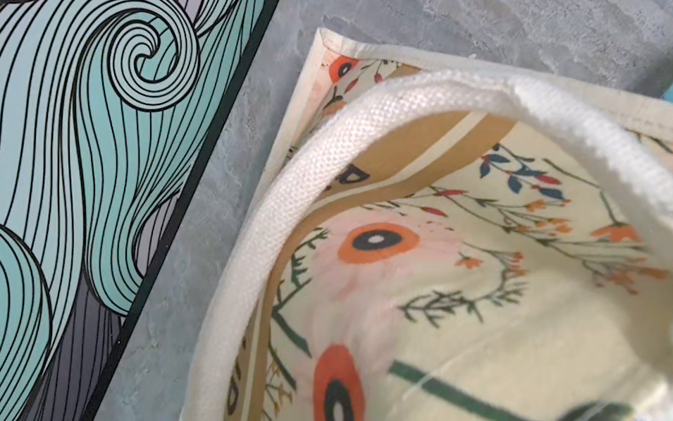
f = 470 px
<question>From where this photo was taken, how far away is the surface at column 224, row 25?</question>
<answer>The depth is 56.1 centimeters.</answer>
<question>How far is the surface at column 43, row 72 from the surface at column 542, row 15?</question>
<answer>About 43.9 centimeters.</answer>
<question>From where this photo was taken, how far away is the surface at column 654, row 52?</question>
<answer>I'd estimate 34.9 centimeters.</answer>
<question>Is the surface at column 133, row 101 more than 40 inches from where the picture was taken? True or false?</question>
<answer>False.</answer>
